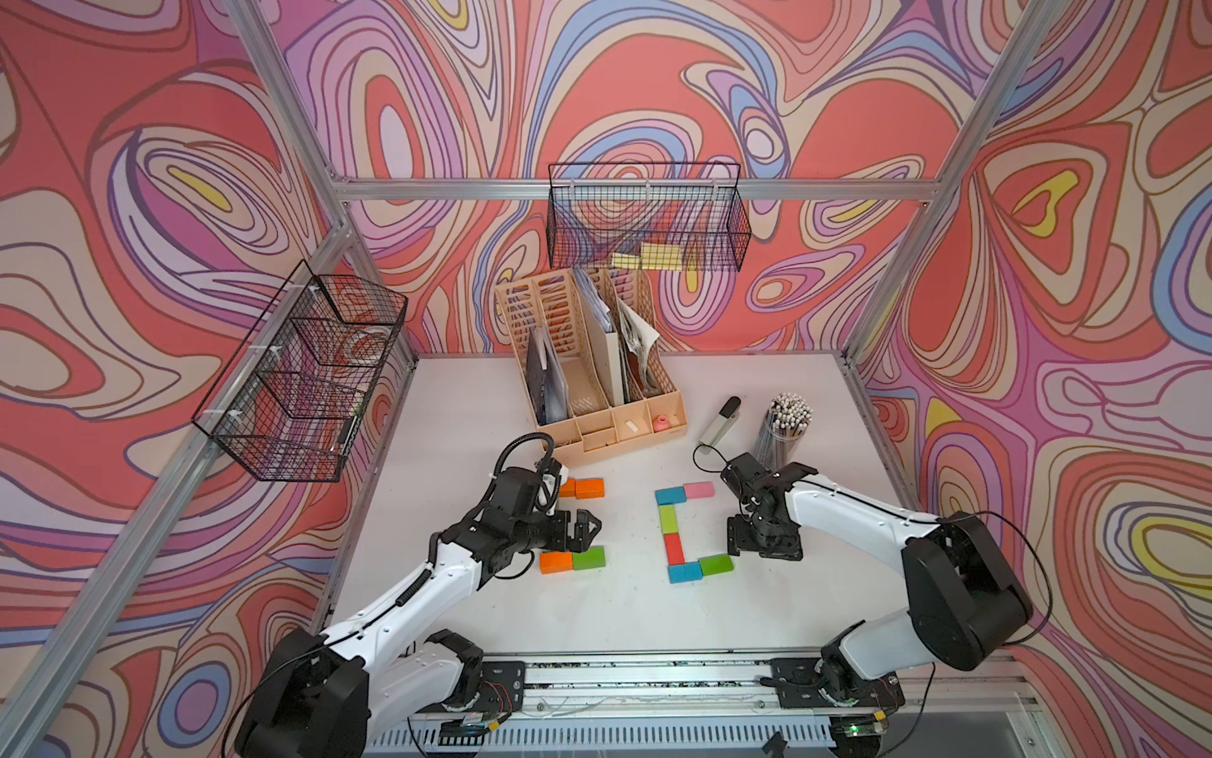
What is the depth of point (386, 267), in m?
1.06
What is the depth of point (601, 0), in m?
0.72
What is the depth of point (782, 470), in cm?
67.2
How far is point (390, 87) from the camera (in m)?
0.79
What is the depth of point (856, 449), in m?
1.07
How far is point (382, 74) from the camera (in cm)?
78.2
